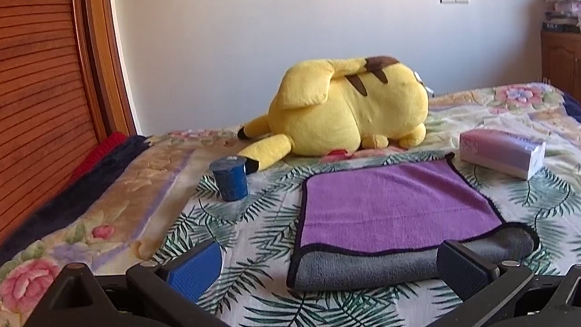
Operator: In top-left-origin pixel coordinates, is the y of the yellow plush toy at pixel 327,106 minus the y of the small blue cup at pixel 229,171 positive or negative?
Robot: negative
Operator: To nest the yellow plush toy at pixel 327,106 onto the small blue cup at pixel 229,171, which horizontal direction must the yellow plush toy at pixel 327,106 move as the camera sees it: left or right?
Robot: left
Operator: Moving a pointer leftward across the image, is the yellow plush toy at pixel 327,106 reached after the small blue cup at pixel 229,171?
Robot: no
